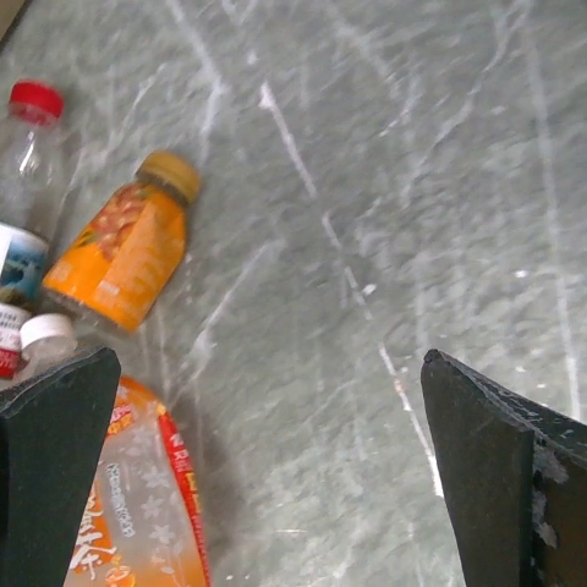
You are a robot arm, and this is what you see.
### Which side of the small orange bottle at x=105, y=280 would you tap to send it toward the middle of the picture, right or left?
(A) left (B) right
A

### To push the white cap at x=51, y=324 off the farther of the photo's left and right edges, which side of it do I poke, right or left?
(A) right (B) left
B

